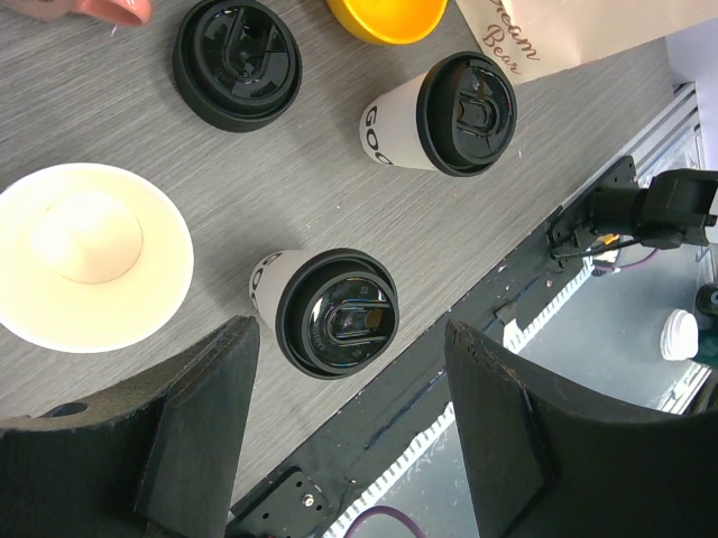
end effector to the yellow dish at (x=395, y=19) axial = 0.321 m
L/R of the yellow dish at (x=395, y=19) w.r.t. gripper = right
